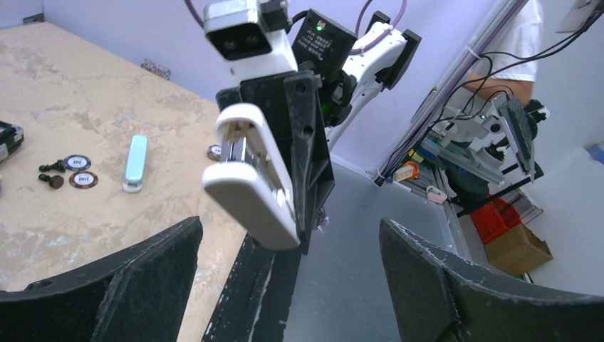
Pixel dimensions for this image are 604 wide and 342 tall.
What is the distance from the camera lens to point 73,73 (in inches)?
27.34

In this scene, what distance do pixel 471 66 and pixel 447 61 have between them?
0.219 feet

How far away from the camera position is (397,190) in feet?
3.07

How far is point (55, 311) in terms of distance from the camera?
2.35 inches

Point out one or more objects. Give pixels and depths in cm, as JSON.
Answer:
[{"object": "white stapler", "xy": [251, 177], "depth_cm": 14.6}]

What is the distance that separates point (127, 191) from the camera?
0.53m

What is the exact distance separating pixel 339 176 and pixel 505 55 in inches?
18.66

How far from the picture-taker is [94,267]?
0.09 m

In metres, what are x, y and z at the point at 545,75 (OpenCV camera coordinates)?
(1.678, -0.693, 2.128)

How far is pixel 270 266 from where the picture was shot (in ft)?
1.77

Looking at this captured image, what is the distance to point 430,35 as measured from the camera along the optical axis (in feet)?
2.37

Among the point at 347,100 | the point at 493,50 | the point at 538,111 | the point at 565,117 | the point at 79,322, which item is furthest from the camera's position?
the point at 565,117

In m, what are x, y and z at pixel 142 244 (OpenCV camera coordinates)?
(-0.057, 0.025, 0.105)

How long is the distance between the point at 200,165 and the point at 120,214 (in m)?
0.20

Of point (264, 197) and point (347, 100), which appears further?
point (347, 100)

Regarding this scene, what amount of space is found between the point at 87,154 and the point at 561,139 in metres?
3.02

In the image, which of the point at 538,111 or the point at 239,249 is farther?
the point at 538,111

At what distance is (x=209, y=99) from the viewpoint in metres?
0.89
